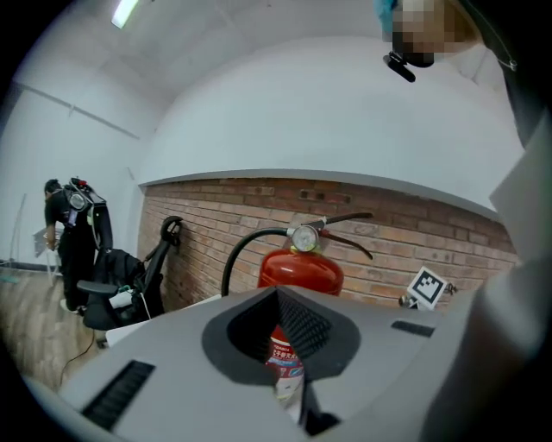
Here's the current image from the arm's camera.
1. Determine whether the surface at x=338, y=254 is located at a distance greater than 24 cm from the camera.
yes
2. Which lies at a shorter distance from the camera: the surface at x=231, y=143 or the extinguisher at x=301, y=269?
the extinguisher at x=301, y=269
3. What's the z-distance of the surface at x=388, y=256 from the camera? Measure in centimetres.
42.5 cm
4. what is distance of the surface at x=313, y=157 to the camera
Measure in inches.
17.5 in
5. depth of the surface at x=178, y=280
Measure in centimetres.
87.3 cm
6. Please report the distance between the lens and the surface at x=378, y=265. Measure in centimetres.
43.7 cm
